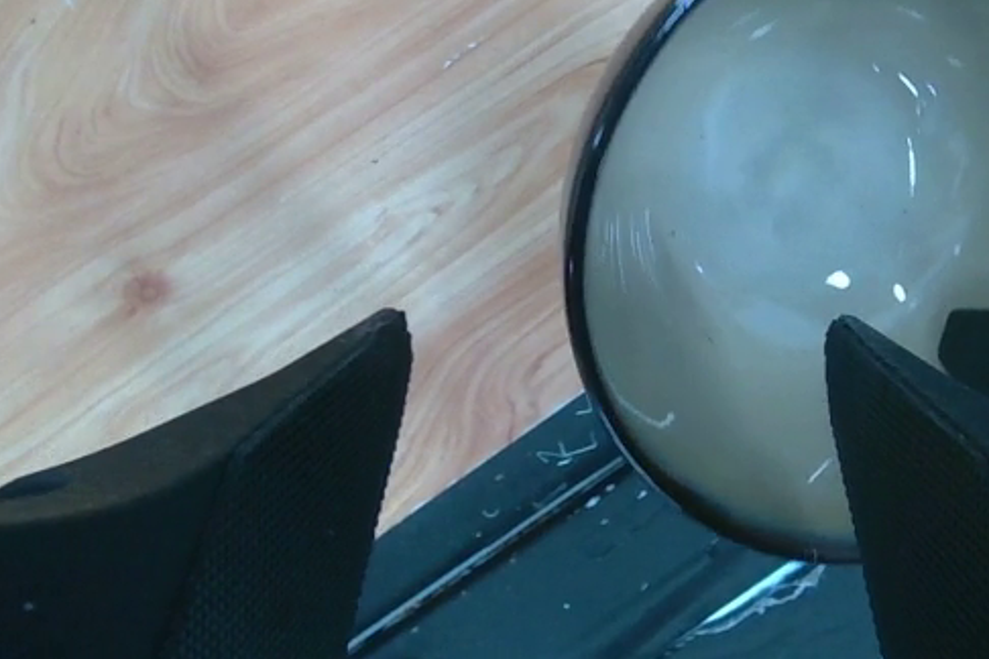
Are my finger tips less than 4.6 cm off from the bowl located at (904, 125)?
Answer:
No.
